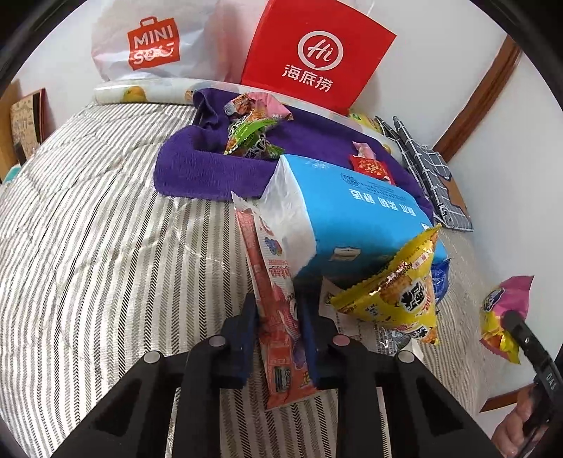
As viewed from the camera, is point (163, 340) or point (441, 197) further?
point (441, 197)

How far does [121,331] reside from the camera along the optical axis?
3.53 inches

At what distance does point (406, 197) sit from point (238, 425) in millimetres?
220

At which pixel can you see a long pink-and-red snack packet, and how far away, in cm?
[273,292], 10.4 cm

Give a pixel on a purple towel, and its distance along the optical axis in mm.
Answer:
(197,166), 145 mm

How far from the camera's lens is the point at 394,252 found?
0.402 ft

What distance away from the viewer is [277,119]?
0.23 m

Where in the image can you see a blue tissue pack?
(355, 218)

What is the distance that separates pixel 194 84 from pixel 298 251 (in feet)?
1.01

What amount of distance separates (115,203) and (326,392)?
0.20 meters

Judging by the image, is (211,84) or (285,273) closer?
(285,273)

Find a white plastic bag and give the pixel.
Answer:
(148,46)

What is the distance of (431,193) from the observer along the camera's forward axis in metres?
0.35

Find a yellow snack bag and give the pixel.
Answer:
(398, 299)

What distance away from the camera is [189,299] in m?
0.12

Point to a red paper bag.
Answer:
[317,56]

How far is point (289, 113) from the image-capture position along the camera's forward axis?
221 mm

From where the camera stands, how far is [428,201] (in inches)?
10.38

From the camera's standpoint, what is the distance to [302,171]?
133mm

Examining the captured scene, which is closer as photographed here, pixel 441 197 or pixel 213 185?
pixel 213 185

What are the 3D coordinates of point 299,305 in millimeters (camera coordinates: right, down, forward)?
(11, 30, 107)

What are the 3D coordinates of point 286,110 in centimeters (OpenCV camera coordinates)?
(1.0, -15.9, 22.1)

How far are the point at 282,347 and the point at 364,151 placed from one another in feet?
1.08
